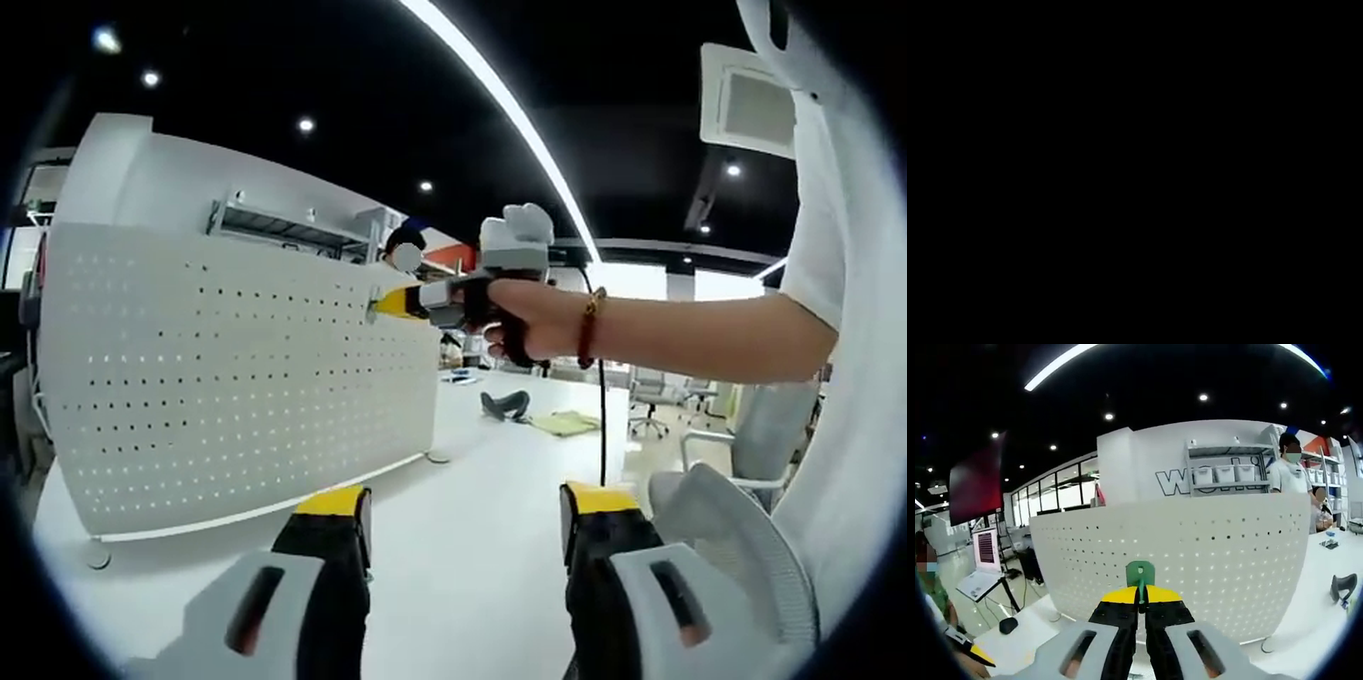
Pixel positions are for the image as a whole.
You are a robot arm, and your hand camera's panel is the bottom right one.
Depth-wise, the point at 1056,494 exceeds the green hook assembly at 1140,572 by 3.92 m.
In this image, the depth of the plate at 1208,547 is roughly 0.21 m.
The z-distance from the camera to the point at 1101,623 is 0.06 m.
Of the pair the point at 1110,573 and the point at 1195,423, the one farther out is the point at 1195,423.
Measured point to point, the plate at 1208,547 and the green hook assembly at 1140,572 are 0.14 m apart.
